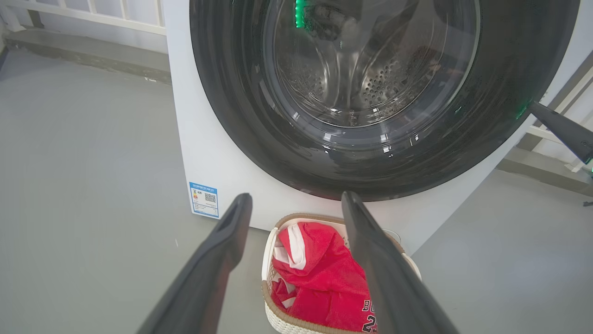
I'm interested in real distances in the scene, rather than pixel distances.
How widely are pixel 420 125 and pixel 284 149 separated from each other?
24.0 centimetres

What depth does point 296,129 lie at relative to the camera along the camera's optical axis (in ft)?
1.383

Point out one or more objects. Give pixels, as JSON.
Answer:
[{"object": "white railing", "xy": [92, 9]}, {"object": "steel drum", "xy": [366, 83]}]

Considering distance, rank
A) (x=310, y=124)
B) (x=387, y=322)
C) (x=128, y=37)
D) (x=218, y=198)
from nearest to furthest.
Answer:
(x=387, y=322)
(x=310, y=124)
(x=218, y=198)
(x=128, y=37)

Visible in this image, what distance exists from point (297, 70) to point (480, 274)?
817 millimetres

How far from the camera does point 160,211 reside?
0.641 metres

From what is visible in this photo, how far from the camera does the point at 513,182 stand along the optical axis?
121.4 cm

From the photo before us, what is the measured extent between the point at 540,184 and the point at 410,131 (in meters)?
1.510

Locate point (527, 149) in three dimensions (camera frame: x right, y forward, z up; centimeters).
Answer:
(145.2, 136.3, 18.4)

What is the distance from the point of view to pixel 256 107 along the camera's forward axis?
37.7 cm

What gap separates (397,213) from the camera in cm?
51.9

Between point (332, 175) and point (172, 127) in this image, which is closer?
point (332, 175)

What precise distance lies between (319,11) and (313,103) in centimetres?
14.1

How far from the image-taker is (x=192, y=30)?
1.027 feet

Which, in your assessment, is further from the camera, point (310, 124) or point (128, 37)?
point (128, 37)

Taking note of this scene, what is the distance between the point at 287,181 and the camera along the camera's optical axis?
451mm

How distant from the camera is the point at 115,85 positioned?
3.663 ft

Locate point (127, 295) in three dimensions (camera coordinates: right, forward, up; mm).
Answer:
(-370, 471, -253)
